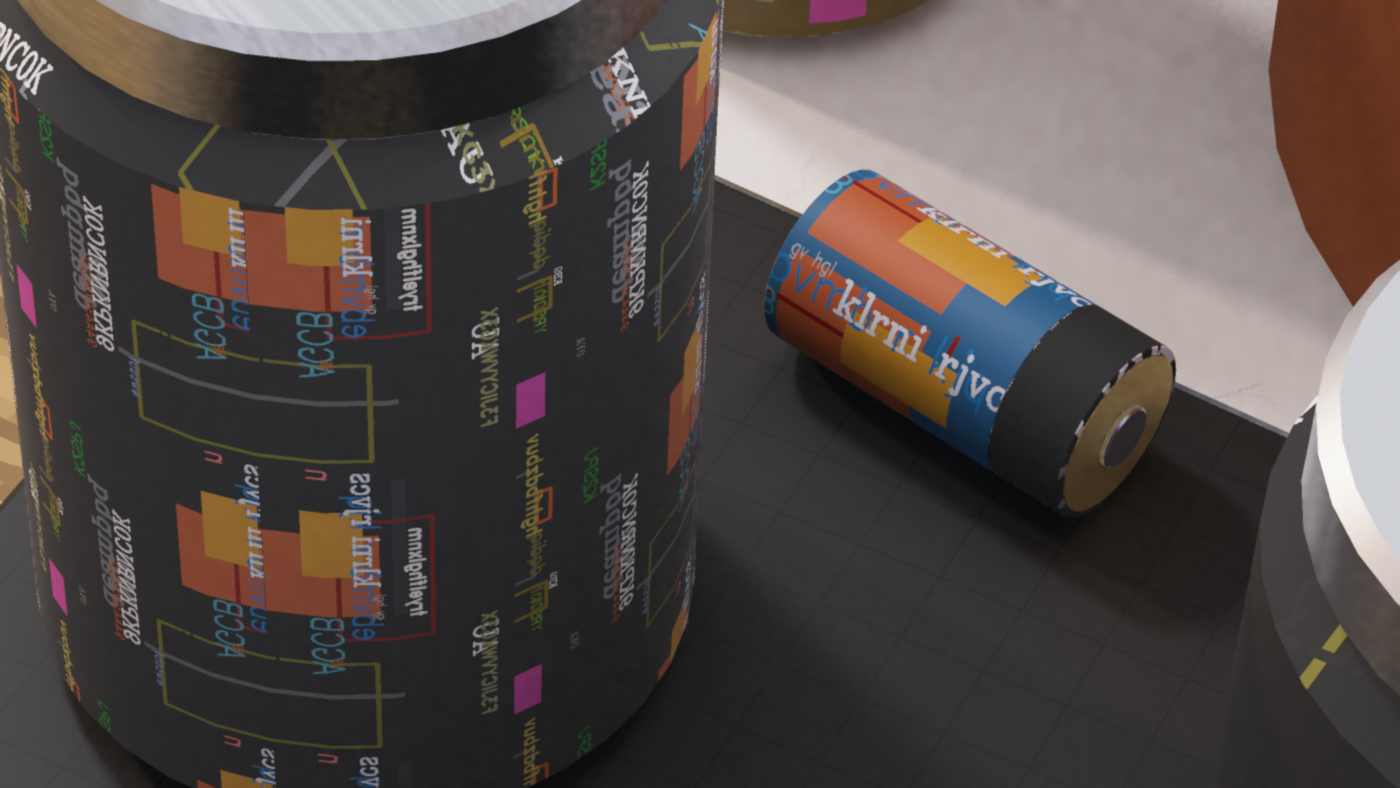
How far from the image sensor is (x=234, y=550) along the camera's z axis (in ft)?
1.65

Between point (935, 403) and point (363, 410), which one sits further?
point (935, 403)

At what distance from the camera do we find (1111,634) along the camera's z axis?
1.867 feet

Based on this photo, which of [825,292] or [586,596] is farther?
[825,292]

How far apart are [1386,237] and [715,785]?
0.12m

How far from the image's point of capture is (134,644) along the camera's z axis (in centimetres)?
52.5

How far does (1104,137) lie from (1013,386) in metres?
0.07

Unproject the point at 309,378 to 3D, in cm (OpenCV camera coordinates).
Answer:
(-4.3, -0.2, 47.9)

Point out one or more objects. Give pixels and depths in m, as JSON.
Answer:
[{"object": "battery", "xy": [969, 342], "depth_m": 0.572}]

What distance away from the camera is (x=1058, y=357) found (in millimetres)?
568

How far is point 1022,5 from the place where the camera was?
651 mm

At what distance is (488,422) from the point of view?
19.28 inches

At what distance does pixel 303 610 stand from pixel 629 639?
1.88 inches

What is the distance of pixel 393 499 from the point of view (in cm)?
49.4

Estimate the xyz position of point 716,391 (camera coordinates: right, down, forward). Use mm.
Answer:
(2, 0, 596)

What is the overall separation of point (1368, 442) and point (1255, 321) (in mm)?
181

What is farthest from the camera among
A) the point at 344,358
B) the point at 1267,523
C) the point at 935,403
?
the point at 935,403

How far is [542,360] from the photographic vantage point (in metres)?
0.49
